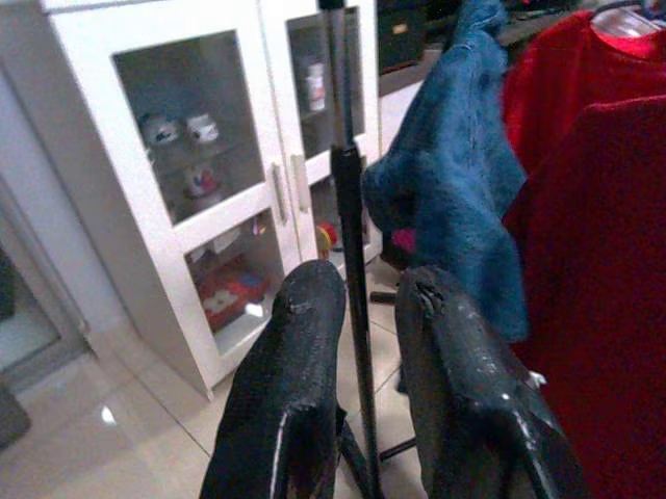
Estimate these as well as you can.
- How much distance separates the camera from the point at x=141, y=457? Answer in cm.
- 89.8 centimetres
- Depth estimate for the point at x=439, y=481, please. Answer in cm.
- 6.7 centimetres
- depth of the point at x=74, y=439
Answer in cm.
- 93.7 centimetres
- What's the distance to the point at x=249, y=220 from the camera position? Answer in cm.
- 97.0 centimetres
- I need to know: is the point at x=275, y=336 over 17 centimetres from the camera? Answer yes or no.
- No
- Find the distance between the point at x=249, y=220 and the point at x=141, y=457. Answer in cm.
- 55.8 centimetres
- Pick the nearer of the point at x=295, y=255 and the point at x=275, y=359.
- The point at x=275, y=359
